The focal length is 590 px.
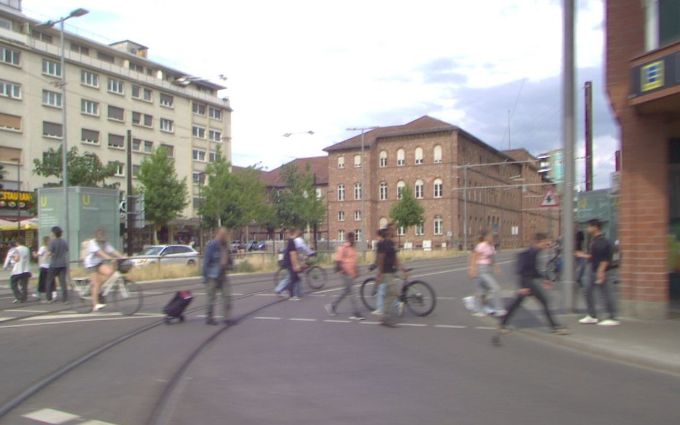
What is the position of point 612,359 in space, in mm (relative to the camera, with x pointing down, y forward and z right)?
(1941, 8340, 3685)

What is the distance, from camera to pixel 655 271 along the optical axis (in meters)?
11.0

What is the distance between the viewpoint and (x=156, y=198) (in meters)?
37.9

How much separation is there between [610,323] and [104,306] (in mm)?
9645

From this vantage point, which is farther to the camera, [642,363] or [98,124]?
[98,124]

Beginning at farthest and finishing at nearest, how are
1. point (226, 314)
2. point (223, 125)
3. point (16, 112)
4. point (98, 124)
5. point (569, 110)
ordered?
point (223, 125) → point (98, 124) → point (16, 112) → point (569, 110) → point (226, 314)

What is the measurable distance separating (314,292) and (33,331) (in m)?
9.57

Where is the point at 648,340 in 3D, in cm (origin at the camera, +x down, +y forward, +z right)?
(186, 922, 458)

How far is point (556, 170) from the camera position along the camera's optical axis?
1240cm

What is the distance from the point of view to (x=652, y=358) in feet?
26.0

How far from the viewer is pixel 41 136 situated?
5126 cm

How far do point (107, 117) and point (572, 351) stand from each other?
57173mm

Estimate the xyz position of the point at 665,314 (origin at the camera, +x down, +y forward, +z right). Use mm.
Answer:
(1747, 10871, 5670)

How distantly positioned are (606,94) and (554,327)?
4.56 meters

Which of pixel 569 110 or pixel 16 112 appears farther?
pixel 16 112

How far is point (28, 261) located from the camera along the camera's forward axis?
14335 millimetres

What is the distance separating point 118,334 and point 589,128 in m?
44.3

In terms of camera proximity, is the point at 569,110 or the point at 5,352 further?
the point at 569,110

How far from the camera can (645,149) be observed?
36.7 feet

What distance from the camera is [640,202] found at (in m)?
11.2

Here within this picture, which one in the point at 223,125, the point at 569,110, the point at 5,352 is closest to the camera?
the point at 5,352

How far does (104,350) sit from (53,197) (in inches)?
1009

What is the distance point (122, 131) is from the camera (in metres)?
59.9
